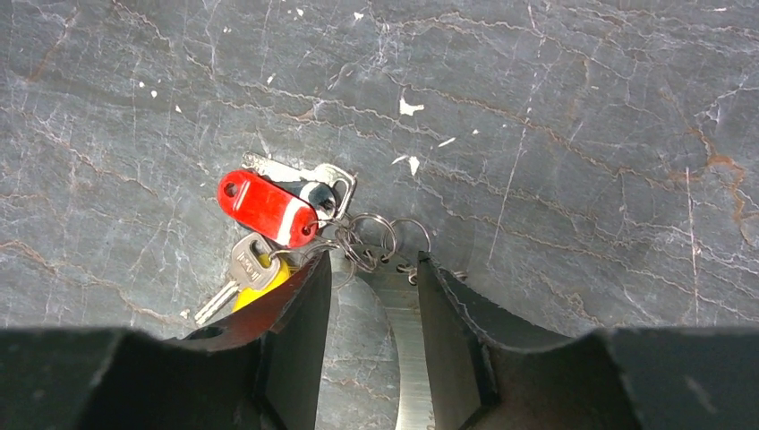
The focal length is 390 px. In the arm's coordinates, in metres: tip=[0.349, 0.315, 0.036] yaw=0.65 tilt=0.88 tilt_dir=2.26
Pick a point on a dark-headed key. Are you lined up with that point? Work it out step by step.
Dark-headed key: pixel (316, 192)
Spot straight below the gripper: (376, 253)
Offset right in the image: about -0.026 m
Offset up in the image: about 0.027 m
Image right, in the arm's axes = (cos(yaw), sin(yaw)) = (cos(0.65), sin(0.65)) = (0.796, 0.605)
Image up, in the arm's axes = (-sin(yaw), cos(yaw)) = (-0.605, 0.796)
Move = offset right * image right + offset up * image up = -0.026 * (0.796, 0.605) + 0.027 * (-0.605, 0.796) = (-0.037, 0.006) m
Goal = tip + move = (0.349, 0.315) + (-0.037, 0.006) = (0.312, 0.321) m
Distance to move = sqrt((-0.037)^2 + 0.006^2) = 0.037 m
Lined up (within 0.02 m)? 0.037 >= 0.02, so no
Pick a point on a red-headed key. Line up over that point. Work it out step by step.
Red-headed key: pixel (268, 209)
Spot straight below the gripper: (376, 253)
Offset right in the image: about -0.047 m
Offset up in the image: about 0.019 m
Image right, in the arm's axes = (cos(yaw), sin(yaw)) = (cos(0.65), sin(0.65)) = (0.796, 0.605)
Image up, in the arm's axes = (-sin(yaw), cos(yaw)) = (-0.605, 0.796)
Move = offset right * image right + offset up * image up = -0.047 * (0.796, 0.605) + 0.019 * (-0.605, 0.796) = (-0.049, -0.013) m
Goal = tip + move = (0.349, 0.315) + (-0.049, -0.013) = (0.300, 0.302) m
Distance to move = sqrt((-0.049)^2 + (-0.013)^2) = 0.051 m
Lined up already (within 0.02 m)? 0.051 >= 0.02, so no
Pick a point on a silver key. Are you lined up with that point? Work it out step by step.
Silver key: pixel (241, 267)
Spot straight below the gripper: (376, 253)
Offset right in the image: about -0.062 m
Offset up in the image: about -0.007 m
Image right, in the arm's axes = (cos(yaw), sin(yaw)) = (cos(0.65), sin(0.65)) = (0.796, 0.605)
Image up, in the arm's axes = (-sin(yaw), cos(yaw)) = (-0.605, 0.796)
Move = offset right * image right + offset up * image up = -0.062 * (0.796, 0.605) + (-0.007) * (-0.605, 0.796) = (-0.045, -0.043) m
Goal = tip + move = (0.349, 0.315) + (-0.045, -0.043) = (0.304, 0.272) m
Distance to move = sqrt((-0.045)^2 + (-0.043)^2) = 0.062 m
Lined up (within 0.02 m)? 0.062 >= 0.02, so no
